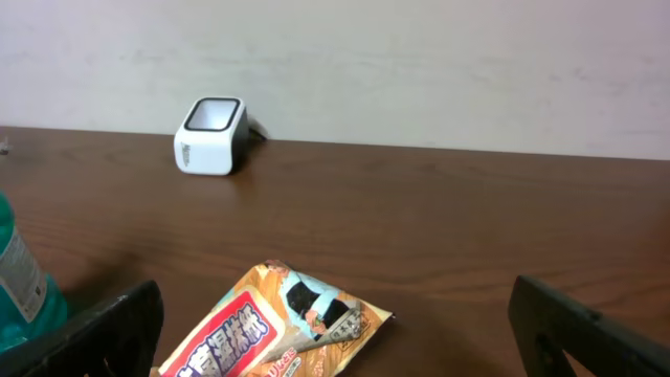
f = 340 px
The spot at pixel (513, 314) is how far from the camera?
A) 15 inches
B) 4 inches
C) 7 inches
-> B
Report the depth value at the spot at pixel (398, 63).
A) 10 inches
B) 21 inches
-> B
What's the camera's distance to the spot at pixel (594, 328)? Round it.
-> 3 inches
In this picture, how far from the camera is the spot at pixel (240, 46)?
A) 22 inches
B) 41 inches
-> A
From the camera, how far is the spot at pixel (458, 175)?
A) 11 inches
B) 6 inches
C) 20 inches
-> C
